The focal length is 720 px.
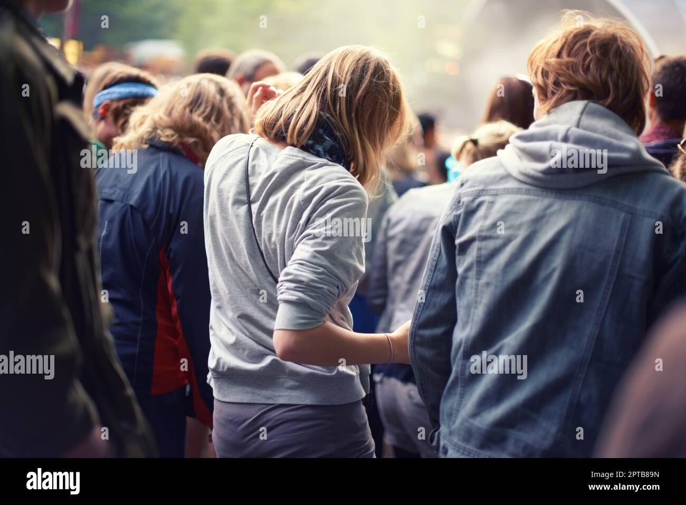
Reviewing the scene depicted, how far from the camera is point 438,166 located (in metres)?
6.55

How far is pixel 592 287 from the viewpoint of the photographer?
1.66 m

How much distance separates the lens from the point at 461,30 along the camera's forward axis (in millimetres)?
7543

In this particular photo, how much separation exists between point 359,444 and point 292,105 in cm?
96

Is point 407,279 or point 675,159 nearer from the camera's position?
point 675,159

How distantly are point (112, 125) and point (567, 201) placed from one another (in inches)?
94.1

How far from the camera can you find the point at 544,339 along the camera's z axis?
5.55ft

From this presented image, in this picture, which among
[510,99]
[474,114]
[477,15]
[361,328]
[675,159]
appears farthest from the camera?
[474,114]

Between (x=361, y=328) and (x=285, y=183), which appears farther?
(x=361, y=328)

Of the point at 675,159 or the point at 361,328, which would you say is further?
the point at 361,328

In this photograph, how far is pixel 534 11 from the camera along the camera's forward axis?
19.0 feet

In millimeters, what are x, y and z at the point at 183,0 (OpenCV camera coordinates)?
(-5424, -8571, 24609)

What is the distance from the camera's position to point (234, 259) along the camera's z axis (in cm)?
200

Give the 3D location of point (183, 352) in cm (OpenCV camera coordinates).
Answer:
(-61, 38, 278)

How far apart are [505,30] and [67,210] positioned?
17.6 ft

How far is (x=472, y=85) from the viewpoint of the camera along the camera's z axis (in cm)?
780

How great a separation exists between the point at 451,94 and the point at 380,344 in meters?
18.4

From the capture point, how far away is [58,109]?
1.32m

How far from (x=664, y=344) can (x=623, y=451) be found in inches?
7.1

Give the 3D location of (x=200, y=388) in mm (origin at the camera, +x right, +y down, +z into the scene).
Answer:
(-542, 516, 2758)

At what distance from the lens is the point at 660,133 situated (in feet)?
9.09

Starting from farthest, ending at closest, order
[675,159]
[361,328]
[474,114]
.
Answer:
[474,114] > [361,328] > [675,159]

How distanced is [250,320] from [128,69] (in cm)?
206
